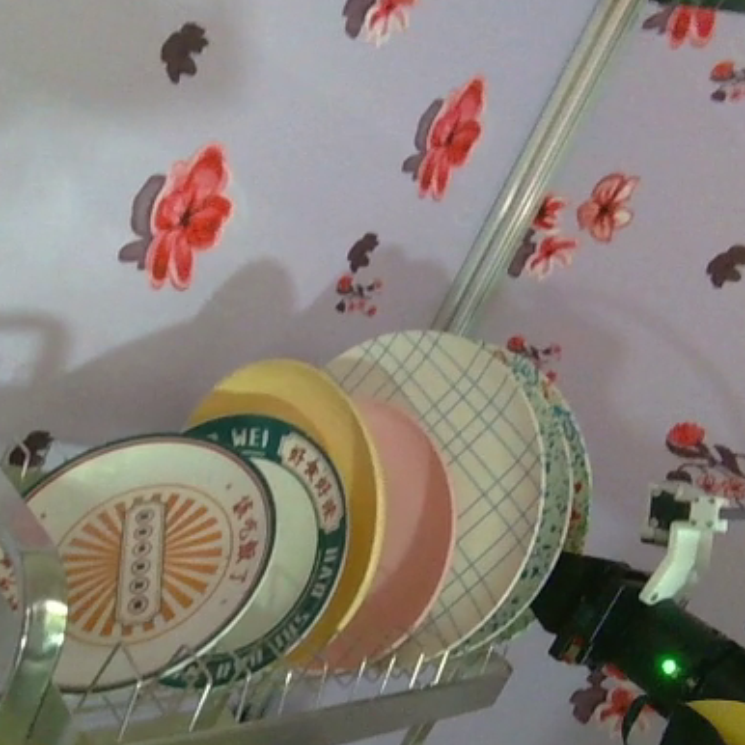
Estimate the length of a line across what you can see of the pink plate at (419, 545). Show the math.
Real size: about 16.2 cm
Edge pixels: (381, 657), (410, 415)
Size in pixels = sqrt((410 - 381)^2 + (657 - 415)^2) = 244 px
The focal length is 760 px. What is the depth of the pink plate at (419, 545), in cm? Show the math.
Distance from the camera = focal length * real size / size in pixels = 760 * 16.2 / 244 = 50.5 cm
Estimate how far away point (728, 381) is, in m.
0.681
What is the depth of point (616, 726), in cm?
71.1
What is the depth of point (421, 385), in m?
0.563
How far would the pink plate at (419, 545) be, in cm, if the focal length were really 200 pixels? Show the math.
Distance from the camera = focal length * real size / size in pixels = 200 * 16.2 / 244 = 13.3 cm
